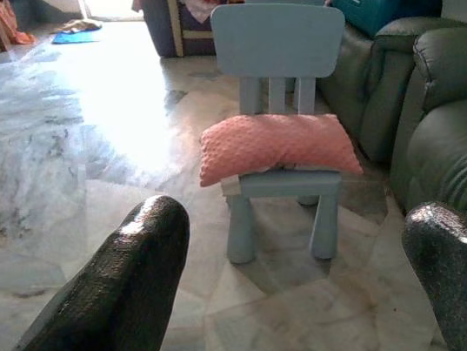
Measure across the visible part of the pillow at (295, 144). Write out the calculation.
Physical span ≈ 40.6 cm
Edges: (203, 152), (349, 140)
Apparent span = sqrt((349 - 203)^2 + (152 - 140)^2) = 146 px
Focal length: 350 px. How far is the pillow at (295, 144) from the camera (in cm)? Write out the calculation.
Distance from the camera = focal length * physical span / apparent span = 350 * 40.6 / 146 = 97.3 cm
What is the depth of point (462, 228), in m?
0.082
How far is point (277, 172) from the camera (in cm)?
93.9
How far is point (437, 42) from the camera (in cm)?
98.5
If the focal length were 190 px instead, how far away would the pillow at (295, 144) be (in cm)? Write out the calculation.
Distance from the camera = focal length * physical span / apparent span = 190 * 40.6 / 146 = 52.8 cm
